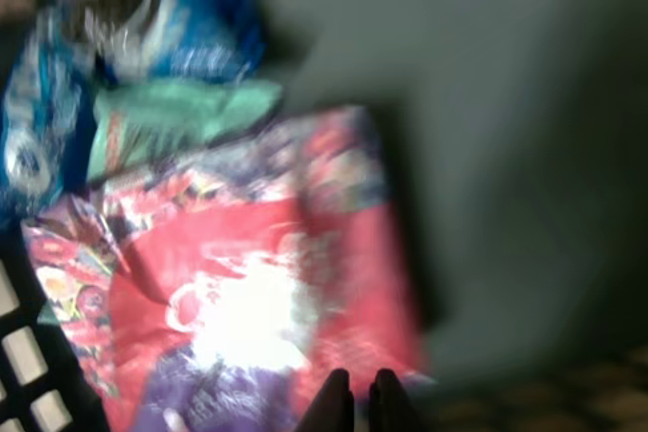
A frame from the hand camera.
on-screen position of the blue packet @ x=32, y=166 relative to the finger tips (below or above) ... Above
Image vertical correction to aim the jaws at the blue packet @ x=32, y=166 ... Up
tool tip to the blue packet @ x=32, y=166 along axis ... 110 mm
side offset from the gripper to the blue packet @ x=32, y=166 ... Left by 141 mm
